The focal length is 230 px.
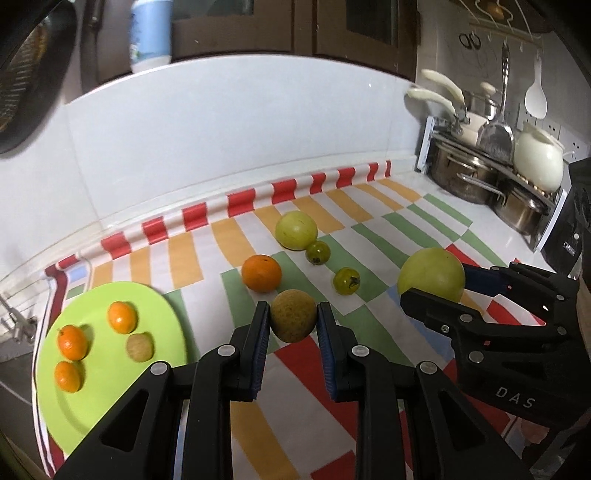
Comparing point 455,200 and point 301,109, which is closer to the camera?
point 301,109

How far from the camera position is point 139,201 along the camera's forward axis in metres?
0.273

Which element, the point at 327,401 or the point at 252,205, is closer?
the point at 327,401

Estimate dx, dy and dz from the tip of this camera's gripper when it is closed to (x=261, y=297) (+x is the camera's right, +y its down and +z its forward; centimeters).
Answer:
(-3.3, 1.4, 10.5)

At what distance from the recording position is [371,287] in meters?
0.245

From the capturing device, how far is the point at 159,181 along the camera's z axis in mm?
275

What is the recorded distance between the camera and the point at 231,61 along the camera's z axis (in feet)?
0.717

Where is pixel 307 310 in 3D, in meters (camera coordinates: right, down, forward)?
(0.007, 0.029, 0.109)

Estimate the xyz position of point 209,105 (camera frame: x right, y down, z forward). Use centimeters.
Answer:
(-11.3, -19.8, 24.7)

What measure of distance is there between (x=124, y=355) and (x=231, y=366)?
18.3 centimetres

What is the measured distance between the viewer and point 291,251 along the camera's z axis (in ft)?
0.945

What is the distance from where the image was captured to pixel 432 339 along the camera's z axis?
0.189 m

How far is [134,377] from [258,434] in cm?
12.4

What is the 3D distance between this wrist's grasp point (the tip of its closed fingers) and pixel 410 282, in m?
0.077

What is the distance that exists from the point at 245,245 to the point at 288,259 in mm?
63

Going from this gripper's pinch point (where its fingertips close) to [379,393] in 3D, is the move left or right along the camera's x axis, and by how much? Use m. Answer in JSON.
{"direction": "right", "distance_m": 0.026}

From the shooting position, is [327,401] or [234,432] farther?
[327,401]

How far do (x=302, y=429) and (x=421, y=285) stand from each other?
5.41 inches

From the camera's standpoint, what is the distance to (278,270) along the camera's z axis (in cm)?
23.2

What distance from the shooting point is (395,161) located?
47.7cm

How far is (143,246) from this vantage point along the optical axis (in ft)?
0.957

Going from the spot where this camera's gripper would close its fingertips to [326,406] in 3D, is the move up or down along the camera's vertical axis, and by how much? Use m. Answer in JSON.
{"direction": "down", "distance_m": 0.090}

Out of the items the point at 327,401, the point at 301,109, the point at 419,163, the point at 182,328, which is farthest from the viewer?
the point at 419,163

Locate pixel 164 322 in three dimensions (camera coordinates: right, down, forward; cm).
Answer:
(-12.3, 6.8, 18.6)

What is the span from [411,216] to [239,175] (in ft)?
0.987

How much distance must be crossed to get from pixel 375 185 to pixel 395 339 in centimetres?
34.2

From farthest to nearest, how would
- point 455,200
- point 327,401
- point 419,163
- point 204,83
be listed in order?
point 419,163, point 455,200, point 204,83, point 327,401
